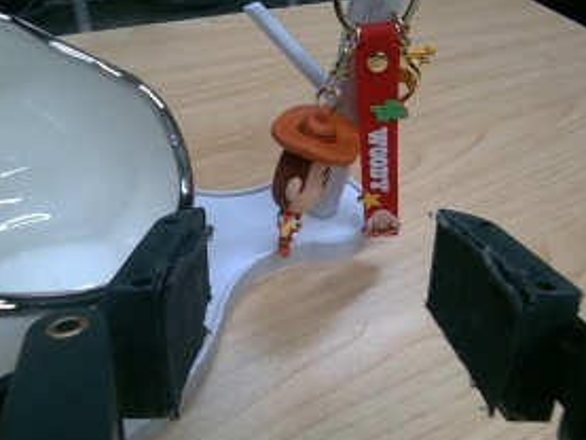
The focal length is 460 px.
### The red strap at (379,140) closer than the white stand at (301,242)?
yes

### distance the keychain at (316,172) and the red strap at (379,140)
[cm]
about 3.2 centimetres

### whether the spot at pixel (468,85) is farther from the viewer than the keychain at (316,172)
yes

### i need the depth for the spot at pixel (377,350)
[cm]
about 21.4 centimetres

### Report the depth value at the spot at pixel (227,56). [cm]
about 38.0 centimetres

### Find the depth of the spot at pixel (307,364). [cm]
about 20.4 centimetres

